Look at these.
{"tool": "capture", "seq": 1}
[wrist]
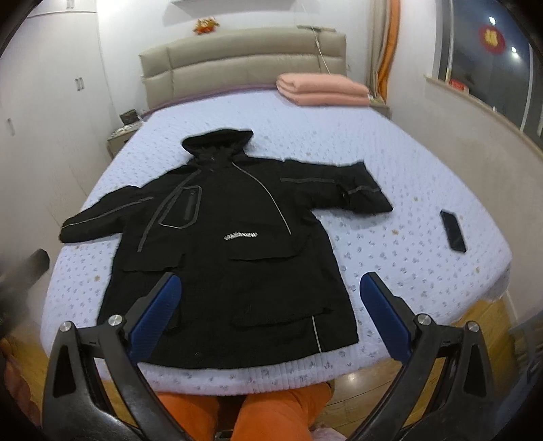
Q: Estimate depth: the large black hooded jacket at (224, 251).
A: 42.7 cm
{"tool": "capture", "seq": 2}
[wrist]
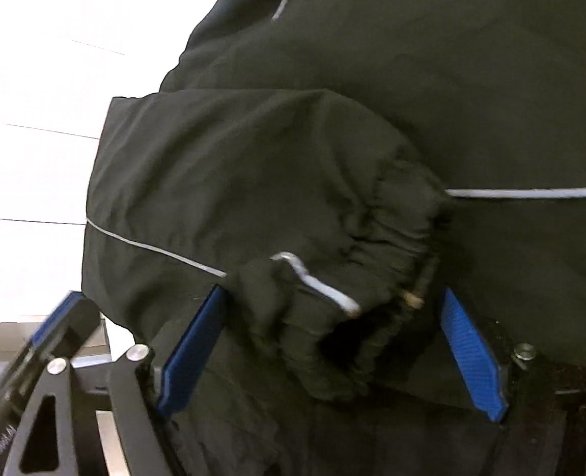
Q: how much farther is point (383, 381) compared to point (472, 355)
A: 4.0 cm
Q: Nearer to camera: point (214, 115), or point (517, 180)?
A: Point (517, 180)
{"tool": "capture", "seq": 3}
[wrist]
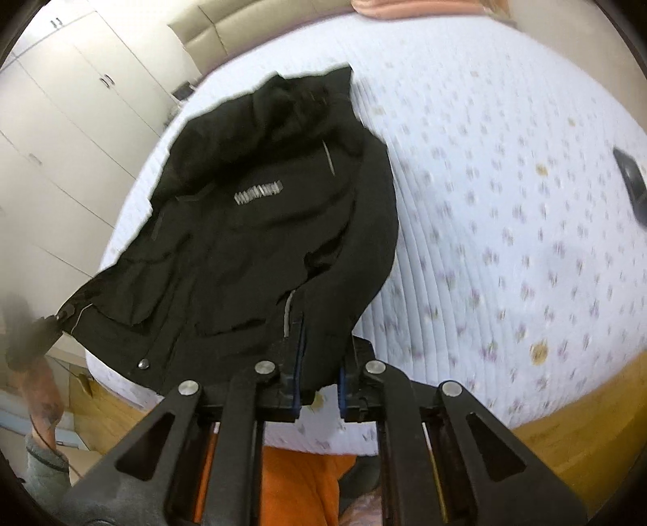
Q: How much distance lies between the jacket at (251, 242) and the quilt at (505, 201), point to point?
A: 30.1 cm
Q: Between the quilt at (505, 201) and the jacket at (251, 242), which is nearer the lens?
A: The quilt
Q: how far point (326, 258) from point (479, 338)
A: 16.4 cm
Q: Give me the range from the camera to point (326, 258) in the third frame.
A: 24.5 cm
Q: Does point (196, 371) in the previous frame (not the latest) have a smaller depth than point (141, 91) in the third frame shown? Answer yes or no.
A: Yes
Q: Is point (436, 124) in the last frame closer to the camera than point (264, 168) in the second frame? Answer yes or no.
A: No
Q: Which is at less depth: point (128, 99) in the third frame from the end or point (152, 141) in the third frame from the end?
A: Point (152, 141) in the third frame from the end
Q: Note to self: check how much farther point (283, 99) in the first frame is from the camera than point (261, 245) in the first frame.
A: 90.3 cm
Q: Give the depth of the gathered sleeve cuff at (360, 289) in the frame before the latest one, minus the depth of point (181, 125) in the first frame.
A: -101.5 cm
